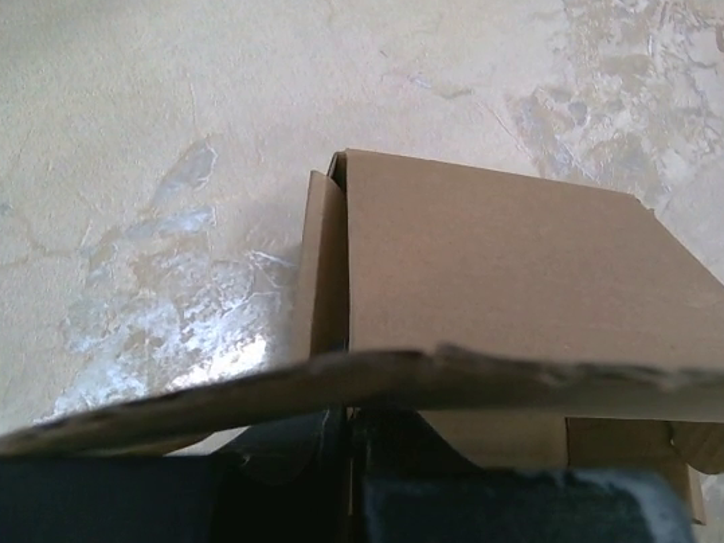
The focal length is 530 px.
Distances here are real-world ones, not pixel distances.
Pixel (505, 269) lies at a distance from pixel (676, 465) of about 81mm.
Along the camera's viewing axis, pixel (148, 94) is 215mm out.
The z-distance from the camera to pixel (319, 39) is 244mm.
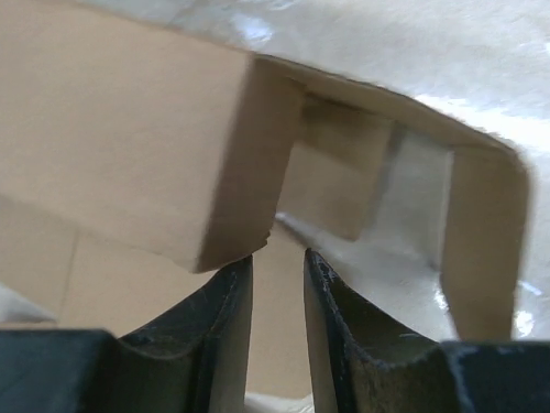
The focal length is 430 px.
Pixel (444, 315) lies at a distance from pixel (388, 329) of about 135mm.
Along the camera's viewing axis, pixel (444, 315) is 198mm out.
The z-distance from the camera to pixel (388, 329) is 79mm.
